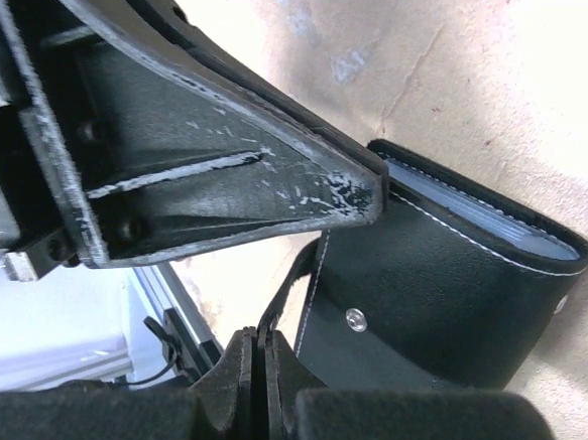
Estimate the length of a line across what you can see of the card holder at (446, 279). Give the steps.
Real size ≈ 7.3 cm
Edges: (320, 242), (531, 347)
Size in the image = √((531 - 320)² + (347 - 242)²) = 236 px
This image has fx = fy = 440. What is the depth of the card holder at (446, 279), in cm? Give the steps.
Distance from the camera = focal length × real size / size in the image = 440 × 7.3 / 236 = 13.6 cm
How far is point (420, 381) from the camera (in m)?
0.142
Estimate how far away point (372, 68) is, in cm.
16.4
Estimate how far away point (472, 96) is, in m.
0.133
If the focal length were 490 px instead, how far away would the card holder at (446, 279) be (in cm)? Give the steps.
Distance from the camera = focal length × real size / size in the image = 490 × 7.3 / 236 = 15.2 cm
